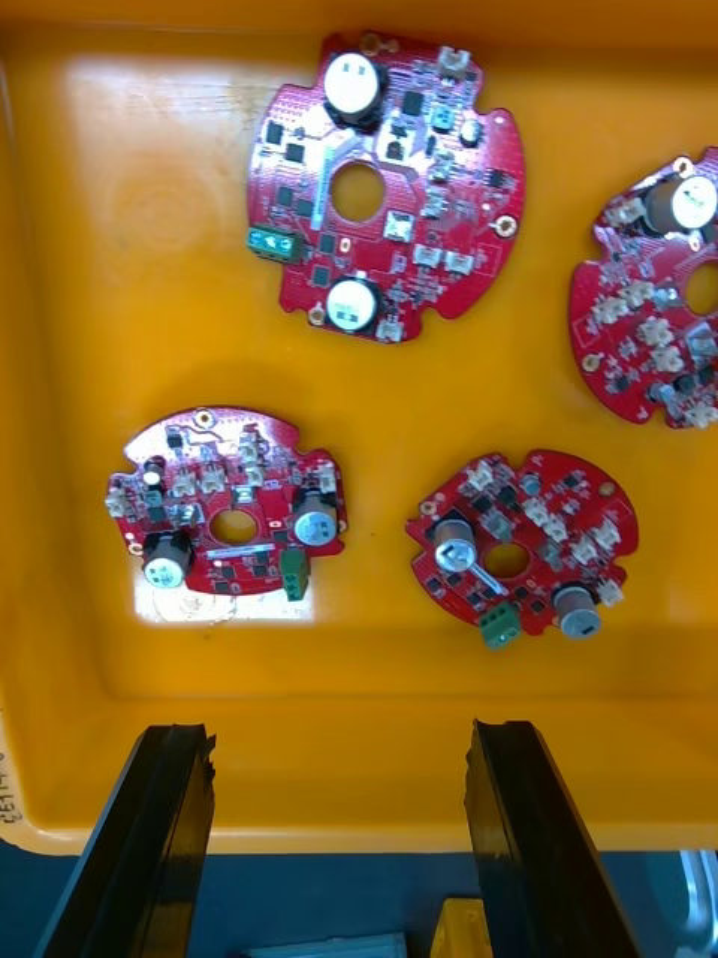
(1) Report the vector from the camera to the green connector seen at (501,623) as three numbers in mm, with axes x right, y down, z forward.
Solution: (68, 68, 252)
